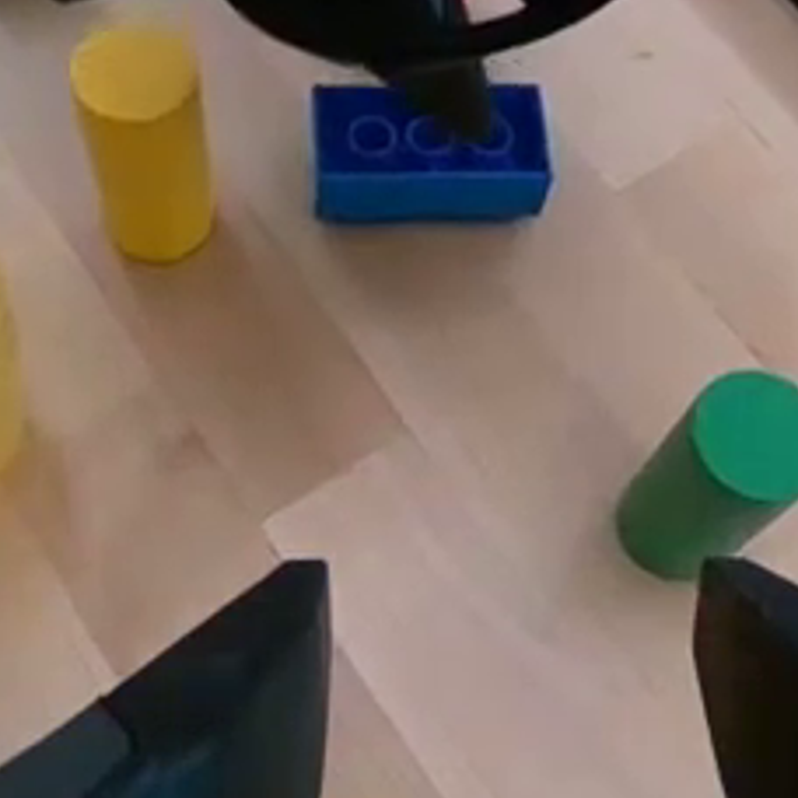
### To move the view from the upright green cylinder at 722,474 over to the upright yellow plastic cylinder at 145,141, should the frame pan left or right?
left

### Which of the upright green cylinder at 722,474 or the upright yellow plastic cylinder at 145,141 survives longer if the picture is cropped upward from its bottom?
the upright yellow plastic cylinder

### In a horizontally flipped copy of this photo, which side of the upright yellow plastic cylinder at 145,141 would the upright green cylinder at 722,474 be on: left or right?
left

